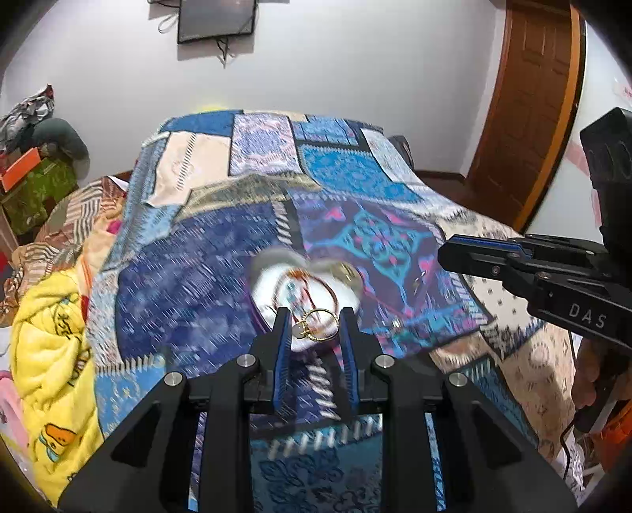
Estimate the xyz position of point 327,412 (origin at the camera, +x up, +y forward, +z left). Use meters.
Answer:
(-0.113, 0.148, -0.008)

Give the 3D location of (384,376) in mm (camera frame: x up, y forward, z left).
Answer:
(-40, 71, -22)

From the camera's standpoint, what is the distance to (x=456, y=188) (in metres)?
1.878

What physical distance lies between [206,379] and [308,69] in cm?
149.4

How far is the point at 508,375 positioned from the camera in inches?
6.71

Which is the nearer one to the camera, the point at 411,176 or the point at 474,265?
the point at 474,265

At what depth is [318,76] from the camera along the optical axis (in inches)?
44.54

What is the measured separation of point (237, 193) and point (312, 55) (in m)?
1.234

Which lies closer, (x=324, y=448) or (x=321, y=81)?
(x=324, y=448)

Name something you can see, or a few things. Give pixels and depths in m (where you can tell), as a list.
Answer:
- white heart-shaped jewelry dish [304, 287]: 0.204 m
- wooden door [525, 110]
- patchwork blue bedspread [221, 252]: 0.234 m
- gold ring [321, 323]
- yellow blanket [51, 347]

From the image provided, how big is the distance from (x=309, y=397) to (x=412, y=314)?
13.9 centimetres

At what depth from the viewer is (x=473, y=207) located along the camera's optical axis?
1.703m

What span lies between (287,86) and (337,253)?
1.310m

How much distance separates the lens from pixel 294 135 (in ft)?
2.035

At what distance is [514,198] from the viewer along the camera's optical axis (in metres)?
1.397

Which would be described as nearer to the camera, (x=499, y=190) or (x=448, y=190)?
(x=499, y=190)

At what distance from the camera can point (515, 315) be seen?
0.679ft

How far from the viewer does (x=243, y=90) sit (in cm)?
107.4
